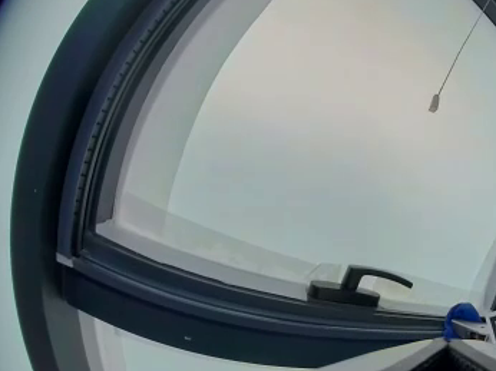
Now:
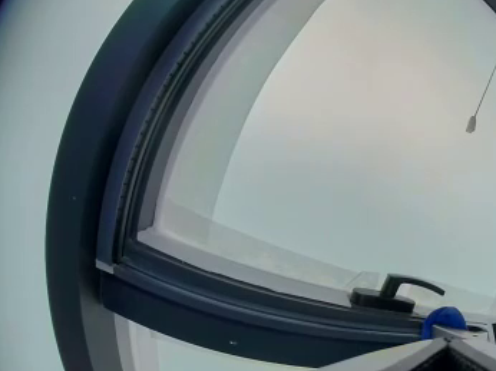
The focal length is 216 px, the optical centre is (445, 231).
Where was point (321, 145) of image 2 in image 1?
[277, 130]
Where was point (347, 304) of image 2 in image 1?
[304, 298]
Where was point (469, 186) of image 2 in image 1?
[438, 173]
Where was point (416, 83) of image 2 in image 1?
[379, 65]
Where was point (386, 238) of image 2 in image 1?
[347, 227]
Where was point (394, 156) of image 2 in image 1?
[355, 141]
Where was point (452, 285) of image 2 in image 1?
[422, 277]
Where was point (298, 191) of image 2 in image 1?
[253, 178]
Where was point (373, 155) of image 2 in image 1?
[332, 139]
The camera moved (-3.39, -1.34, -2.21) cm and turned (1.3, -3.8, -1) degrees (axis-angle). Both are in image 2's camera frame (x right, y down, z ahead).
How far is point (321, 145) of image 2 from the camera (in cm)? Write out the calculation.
Same point in image 1: (277, 130)
Lens distortion: too large to triangulate
Depth by eye: about 28.4 cm
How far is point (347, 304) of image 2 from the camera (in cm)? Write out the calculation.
Same point in image 1: (304, 298)
Lens distortion: too large to triangulate
Depth by eye: about 30.4 cm
